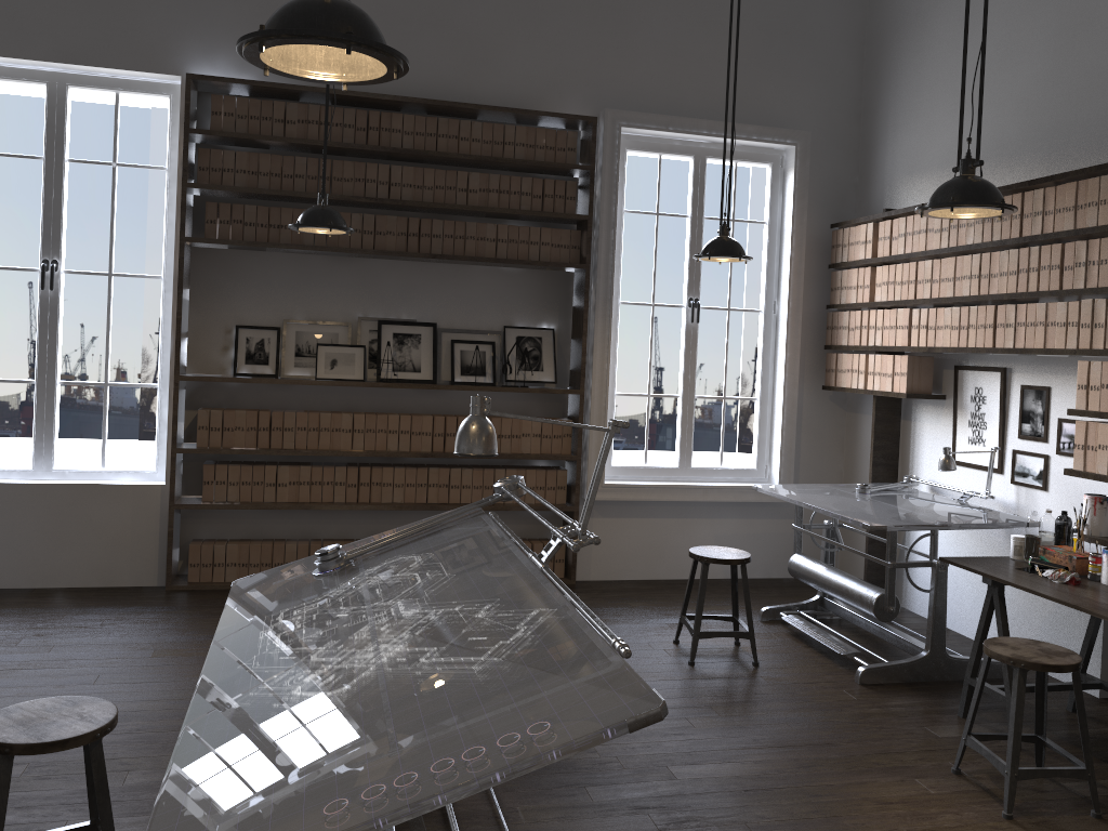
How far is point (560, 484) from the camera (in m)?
6.253
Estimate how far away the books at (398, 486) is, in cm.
603.9
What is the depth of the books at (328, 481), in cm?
593.9
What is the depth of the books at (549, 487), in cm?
627.3
